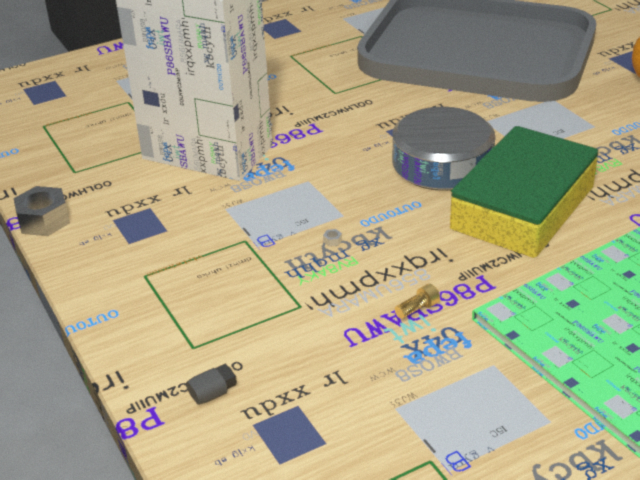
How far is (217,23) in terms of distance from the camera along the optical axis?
78.8cm

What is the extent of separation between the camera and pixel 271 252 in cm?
79.2

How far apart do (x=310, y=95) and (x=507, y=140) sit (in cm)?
22.5

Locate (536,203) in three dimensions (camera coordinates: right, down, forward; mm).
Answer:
(160, -27, 767)

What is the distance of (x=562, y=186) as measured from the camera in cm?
78.3

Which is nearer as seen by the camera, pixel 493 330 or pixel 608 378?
pixel 608 378

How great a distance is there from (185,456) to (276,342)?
0.370 feet

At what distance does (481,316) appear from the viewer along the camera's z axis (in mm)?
710

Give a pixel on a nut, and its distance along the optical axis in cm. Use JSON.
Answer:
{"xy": [41, 211], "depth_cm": 81.1}

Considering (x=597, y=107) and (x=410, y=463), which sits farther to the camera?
(x=597, y=107)

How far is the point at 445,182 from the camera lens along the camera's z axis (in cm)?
84.0

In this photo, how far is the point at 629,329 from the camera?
69.4 centimetres

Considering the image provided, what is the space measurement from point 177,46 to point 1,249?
138.5 centimetres

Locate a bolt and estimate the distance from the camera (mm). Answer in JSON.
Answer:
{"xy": [419, 300], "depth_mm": 724}

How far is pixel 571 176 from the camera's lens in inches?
31.24

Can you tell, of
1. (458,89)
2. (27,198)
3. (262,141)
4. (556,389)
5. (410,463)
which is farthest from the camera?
(458,89)

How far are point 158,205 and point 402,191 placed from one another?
0.656 feet

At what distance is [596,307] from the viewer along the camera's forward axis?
2.340ft

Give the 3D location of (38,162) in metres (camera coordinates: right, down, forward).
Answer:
(-0.246, -0.068, 0.908)
